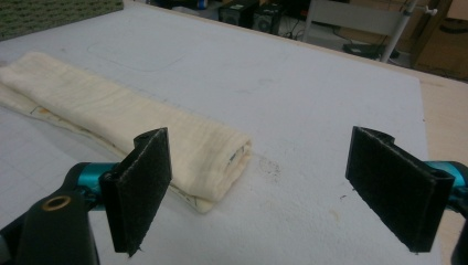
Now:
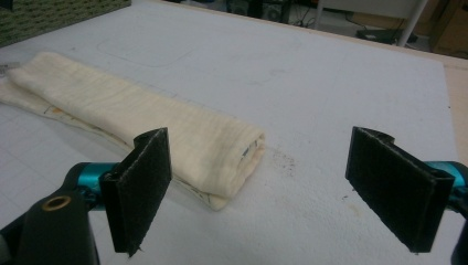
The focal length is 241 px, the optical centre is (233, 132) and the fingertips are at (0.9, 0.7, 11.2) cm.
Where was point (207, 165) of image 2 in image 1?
[195, 168]
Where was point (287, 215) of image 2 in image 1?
[271, 219]
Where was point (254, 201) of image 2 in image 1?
[239, 205]
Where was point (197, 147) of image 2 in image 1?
[185, 151]
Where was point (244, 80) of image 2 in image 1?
[233, 87]
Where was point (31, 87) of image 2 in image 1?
[18, 87]
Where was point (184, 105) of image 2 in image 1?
[174, 110]
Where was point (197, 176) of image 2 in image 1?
[184, 179]
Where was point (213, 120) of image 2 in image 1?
[202, 126]
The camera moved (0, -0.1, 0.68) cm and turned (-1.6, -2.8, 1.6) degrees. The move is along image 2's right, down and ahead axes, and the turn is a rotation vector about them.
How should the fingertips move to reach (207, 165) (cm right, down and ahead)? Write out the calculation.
In image 1: (195, 168)
Lens distortion: small
Corrected for the turn = (195, 168) rotated by (1.6, 2.8, -1.6) degrees = (208, 162)
Parallax in y = 162 - 165 = -3 px, too small to triangulate
Estimated depth ≈ 17.7 cm
Right of the camera = (x - centre x) × depth / focal length = (207 - 233) × 17.7 / 241 = -1.9 cm
Down from the camera = (y - centre y) × depth / focal length = (165 - 132) × 17.7 / 241 = 2.4 cm
Offset = (right, down, depth) - fingertips = (-1.9, 2.4, 17.7) - (0.9, 0.7, 11.2) = (-2.8, 1.7, 6.5) cm
Between the fingers? no
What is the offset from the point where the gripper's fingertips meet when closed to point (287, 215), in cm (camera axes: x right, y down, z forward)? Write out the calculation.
In image 1: (271, 219)
Lens distortion: small
Corrected for the turn = (271, 219) rotated by (1.6, 2.8, -1.6) degrees = (285, 211)
Parallax in y = 211 - 215 = -4 px, too small to triangulate
Estimated depth ≈ 16.9 cm
Right of the camera = (x - centre x) × depth / focal length = (287 - 233) × 16.9 / 241 = 3.8 cm
Down from the camera = (y - centre y) × depth / focal length = (215 - 132) × 16.9 / 241 = 5.8 cm
Offset = (right, down, depth) - fingertips = (3.8, 5.8, 16.9) - (0.9, 0.7, 11.2) = (2.9, 5.1, 5.7) cm
Between the fingers? no
